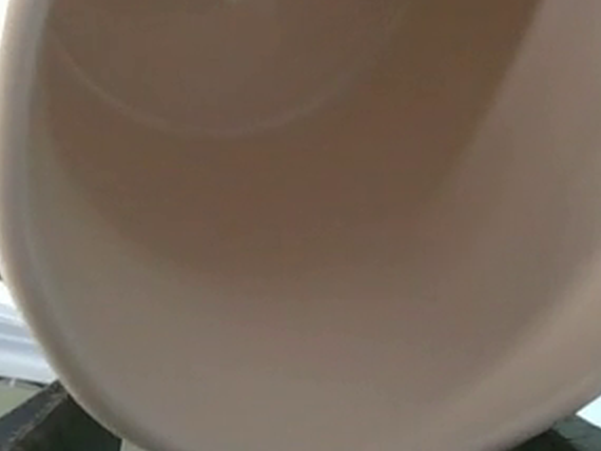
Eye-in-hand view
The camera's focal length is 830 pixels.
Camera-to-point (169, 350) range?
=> The camera is separated from point (169, 350) by 0.096 m.
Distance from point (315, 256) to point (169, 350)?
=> The distance from point (169, 350) to point (315, 256) is 0.033 m.
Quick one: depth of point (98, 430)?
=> From where the picture was taken, point (98, 430) is about 0.129 m away.
